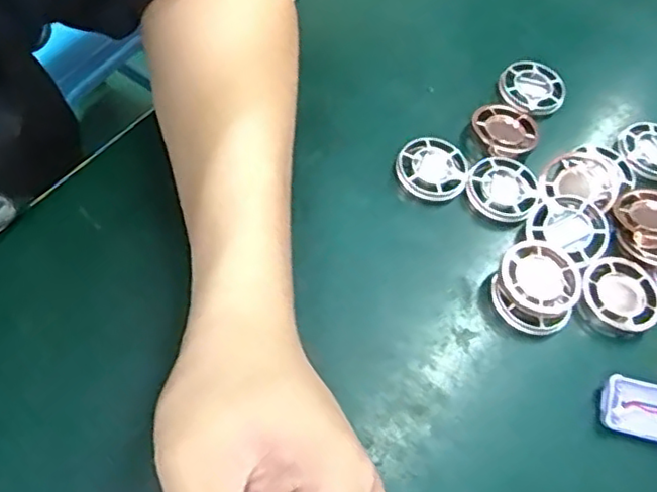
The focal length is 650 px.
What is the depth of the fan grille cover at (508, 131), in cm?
38.1
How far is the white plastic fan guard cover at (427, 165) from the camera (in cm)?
36.4
